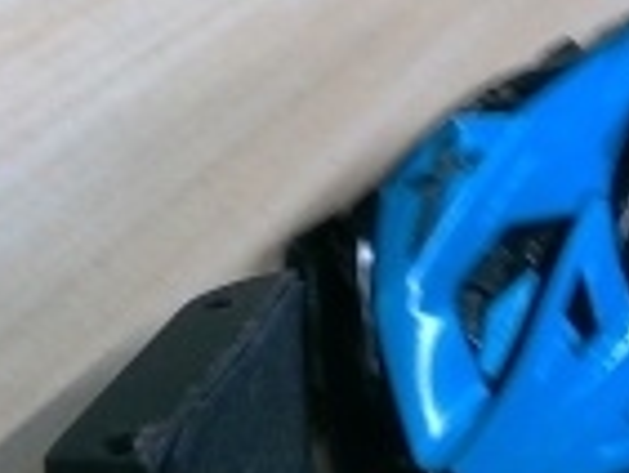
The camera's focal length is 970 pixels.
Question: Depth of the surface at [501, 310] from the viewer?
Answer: 111 mm

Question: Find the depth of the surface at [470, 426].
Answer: 104 mm

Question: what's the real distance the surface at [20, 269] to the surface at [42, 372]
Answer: 12 mm

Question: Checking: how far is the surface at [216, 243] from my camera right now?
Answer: 119 mm

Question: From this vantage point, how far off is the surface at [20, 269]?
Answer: 111 mm

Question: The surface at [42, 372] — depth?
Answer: 106 mm

